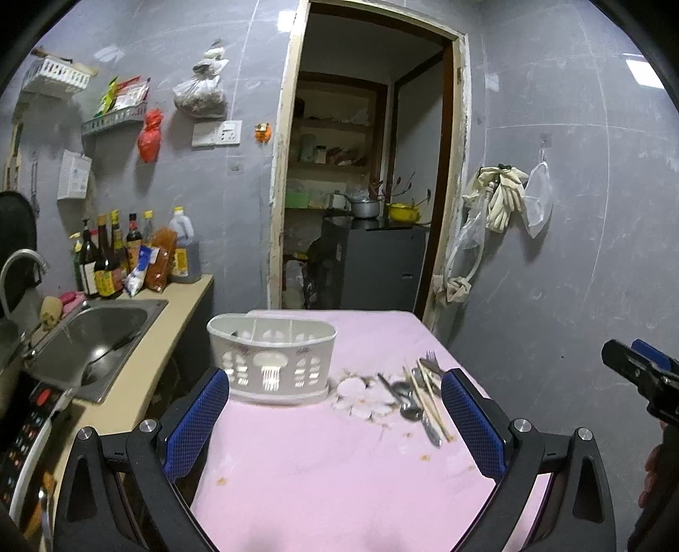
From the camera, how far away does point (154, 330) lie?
50.8 cm

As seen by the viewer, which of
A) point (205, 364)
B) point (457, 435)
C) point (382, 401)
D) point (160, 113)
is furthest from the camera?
point (205, 364)

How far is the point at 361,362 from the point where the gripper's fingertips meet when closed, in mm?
398

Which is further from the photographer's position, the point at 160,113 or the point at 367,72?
the point at 367,72

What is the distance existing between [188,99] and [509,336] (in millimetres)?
1372

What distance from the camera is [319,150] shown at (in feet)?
6.341

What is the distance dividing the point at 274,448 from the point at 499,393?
36.58 inches

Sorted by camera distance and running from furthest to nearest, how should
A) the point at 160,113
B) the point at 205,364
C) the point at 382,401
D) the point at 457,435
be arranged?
1. the point at 205,364
2. the point at 160,113
3. the point at 382,401
4. the point at 457,435

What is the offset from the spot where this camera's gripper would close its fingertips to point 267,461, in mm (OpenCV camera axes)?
(-90, 183, 156)

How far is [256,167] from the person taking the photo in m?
0.770

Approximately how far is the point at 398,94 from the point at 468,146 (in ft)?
4.102

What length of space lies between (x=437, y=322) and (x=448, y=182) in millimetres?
648

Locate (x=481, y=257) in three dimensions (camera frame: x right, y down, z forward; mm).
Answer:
(589, -157, 936)

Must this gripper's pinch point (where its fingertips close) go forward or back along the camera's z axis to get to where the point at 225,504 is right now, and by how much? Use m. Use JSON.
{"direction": "forward", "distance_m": 0.083}

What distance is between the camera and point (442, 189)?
101.8 centimetres

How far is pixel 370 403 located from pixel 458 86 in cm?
124.9

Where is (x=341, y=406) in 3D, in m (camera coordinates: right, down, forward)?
(0.010, 0.179, 0.397)

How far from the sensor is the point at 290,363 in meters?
0.355

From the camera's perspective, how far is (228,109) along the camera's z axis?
656 millimetres

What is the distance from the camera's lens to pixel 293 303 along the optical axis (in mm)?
1949

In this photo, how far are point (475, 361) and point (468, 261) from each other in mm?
438

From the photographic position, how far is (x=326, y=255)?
5.420 ft

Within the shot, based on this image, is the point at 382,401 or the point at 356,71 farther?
the point at 356,71

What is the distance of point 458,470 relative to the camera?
27.5cm

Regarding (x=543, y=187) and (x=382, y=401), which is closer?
(x=382, y=401)

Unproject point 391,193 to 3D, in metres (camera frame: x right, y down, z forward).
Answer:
(0.444, -0.813, 1.935)

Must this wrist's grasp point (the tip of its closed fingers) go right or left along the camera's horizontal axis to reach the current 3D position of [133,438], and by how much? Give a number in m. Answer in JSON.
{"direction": "left", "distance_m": 0.063}
